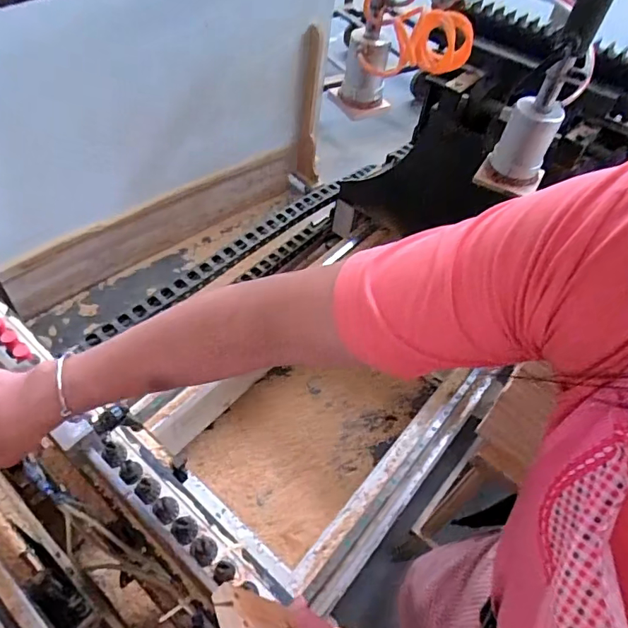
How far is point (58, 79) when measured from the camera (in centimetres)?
112.5

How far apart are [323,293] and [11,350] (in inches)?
19.24

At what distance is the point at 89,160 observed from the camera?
1465 mm

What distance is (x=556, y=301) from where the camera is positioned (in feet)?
0.821

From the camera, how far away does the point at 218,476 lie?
1.389m

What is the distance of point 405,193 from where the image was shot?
1.550 meters

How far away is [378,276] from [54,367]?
0.283 m

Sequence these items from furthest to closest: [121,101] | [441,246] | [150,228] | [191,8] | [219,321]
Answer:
[150,228] → [121,101] → [191,8] → [219,321] → [441,246]

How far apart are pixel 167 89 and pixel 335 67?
1147 mm

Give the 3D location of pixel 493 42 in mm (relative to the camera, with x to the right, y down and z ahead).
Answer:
(484, -735, 1340)

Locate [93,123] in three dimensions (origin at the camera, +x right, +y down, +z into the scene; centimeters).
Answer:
(-61.5, -53.2, 135.5)

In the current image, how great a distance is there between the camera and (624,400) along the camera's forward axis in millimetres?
228

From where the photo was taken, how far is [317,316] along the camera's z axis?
38.8cm

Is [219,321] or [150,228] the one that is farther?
[150,228]

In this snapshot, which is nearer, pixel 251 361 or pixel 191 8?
pixel 251 361

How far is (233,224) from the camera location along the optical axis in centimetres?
202.2

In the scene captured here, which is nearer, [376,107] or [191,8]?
[376,107]

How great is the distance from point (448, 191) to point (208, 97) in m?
0.868

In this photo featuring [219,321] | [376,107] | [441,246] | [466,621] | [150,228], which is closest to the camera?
[441,246]

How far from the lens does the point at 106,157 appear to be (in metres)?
1.511

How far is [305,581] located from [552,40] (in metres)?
1.422

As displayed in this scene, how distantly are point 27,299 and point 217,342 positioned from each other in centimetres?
141.8

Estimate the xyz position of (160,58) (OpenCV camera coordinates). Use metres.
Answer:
(-0.427, -0.710, 1.354)
